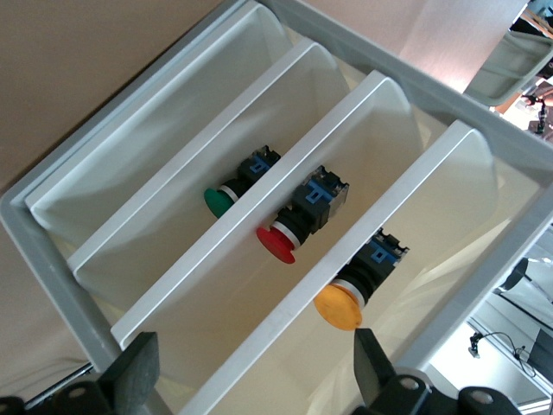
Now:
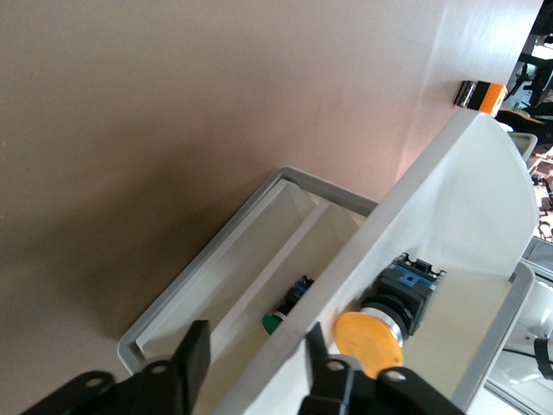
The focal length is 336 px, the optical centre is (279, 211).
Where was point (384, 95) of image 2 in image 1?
out of view
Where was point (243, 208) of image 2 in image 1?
[189, 35]
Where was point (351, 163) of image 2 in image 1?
[351, 11]
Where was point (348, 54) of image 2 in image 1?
out of view
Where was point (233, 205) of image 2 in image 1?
[175, 27]
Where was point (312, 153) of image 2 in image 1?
out of view
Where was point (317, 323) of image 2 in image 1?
moved
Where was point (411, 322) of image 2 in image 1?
moved
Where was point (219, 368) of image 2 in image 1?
[140, 246]
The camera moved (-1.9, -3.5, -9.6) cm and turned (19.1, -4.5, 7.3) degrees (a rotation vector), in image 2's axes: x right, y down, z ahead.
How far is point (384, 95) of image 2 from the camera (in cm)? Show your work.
Match in image 1: out of view, so can't triangulate
Depth ≈ 57.0 cm
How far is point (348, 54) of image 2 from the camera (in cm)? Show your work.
Match in image 1: out of view, so can't triangulate
Depth ≈ 44.9 cm
